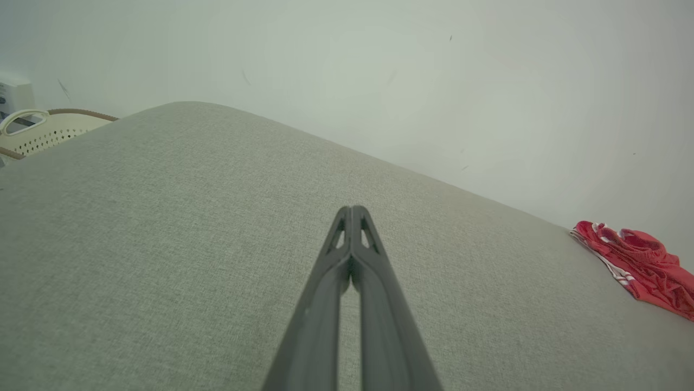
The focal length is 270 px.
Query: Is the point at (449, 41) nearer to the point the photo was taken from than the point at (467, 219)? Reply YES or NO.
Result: NO
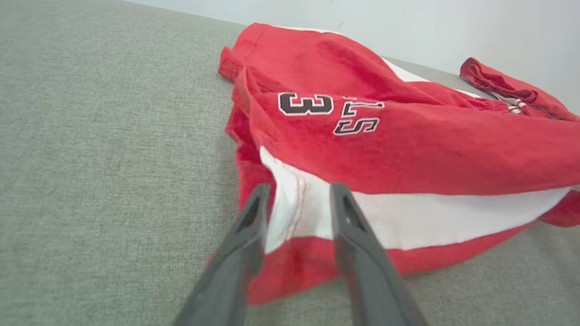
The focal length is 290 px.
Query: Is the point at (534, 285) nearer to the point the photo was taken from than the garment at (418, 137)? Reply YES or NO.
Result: NO
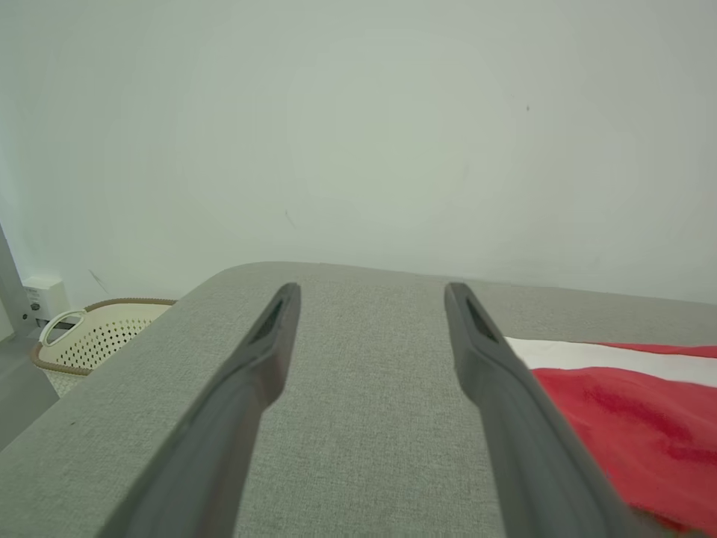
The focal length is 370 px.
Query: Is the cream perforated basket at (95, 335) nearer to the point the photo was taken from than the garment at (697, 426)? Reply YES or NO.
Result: NO
